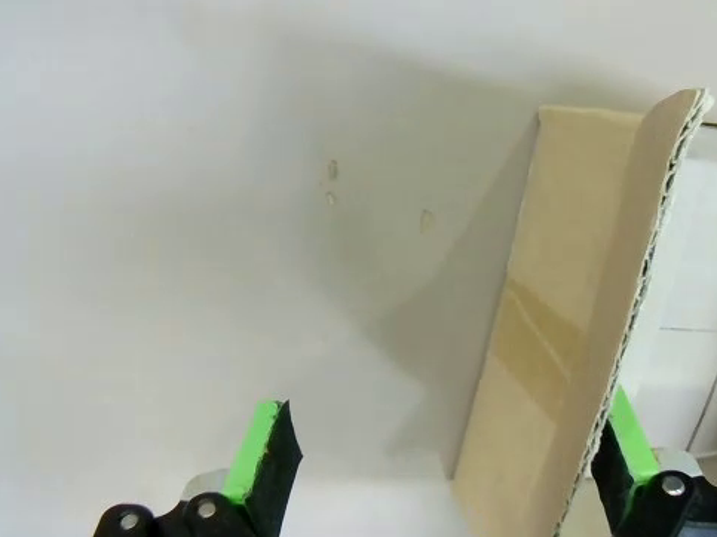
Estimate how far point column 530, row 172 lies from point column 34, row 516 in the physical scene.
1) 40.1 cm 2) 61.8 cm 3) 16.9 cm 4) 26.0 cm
1
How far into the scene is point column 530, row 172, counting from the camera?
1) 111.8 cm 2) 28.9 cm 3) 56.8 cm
2
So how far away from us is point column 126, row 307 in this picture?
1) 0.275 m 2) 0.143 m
1
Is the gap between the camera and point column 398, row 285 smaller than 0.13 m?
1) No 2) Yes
1
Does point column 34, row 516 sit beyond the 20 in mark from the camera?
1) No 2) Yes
1
